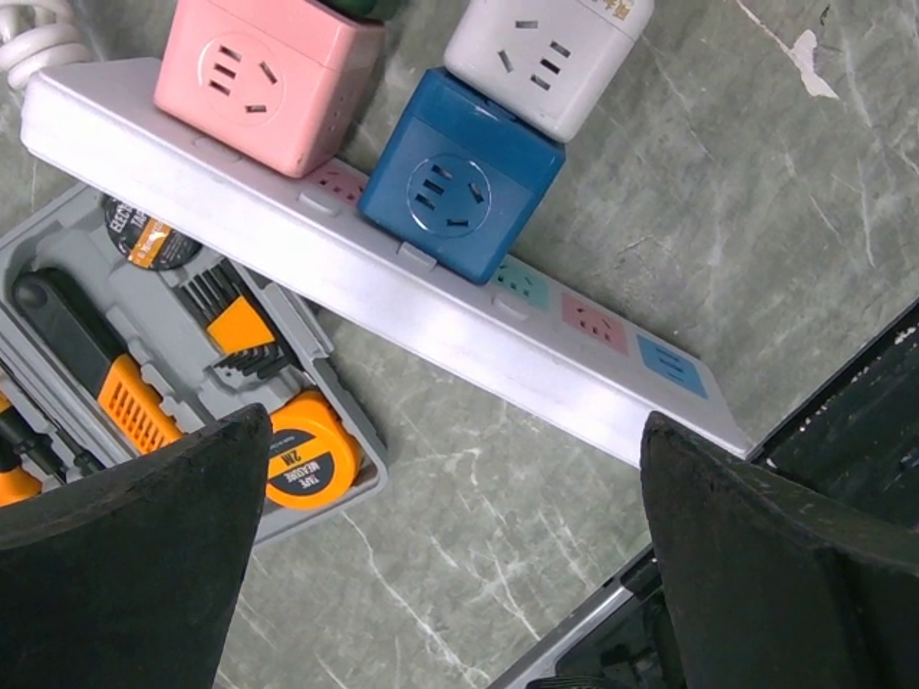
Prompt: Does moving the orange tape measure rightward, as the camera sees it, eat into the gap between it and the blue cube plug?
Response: yes

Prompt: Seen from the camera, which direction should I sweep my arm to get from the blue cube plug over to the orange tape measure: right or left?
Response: left

